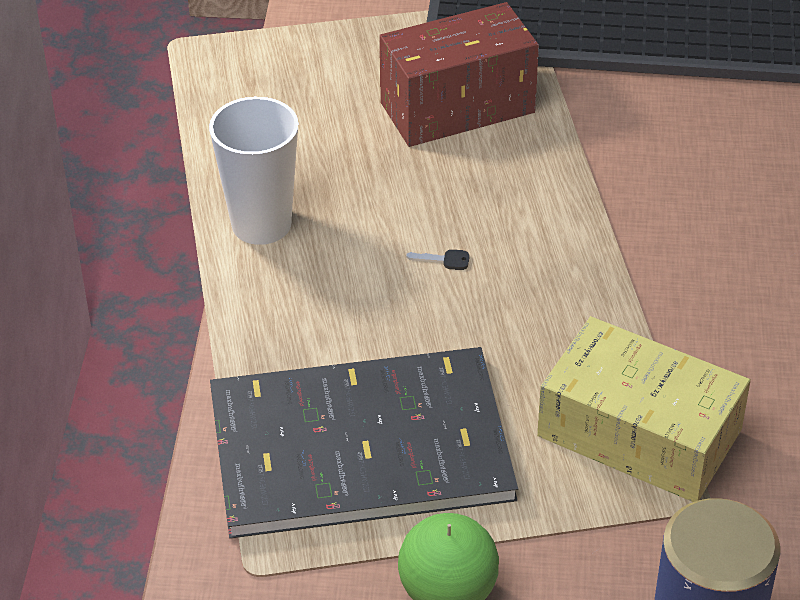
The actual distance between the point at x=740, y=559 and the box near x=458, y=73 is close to 0.57 meters.
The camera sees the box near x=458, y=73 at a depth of 1.64 meters.
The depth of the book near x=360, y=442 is 1.42 meters.
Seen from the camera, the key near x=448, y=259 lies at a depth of 1.57 meters.
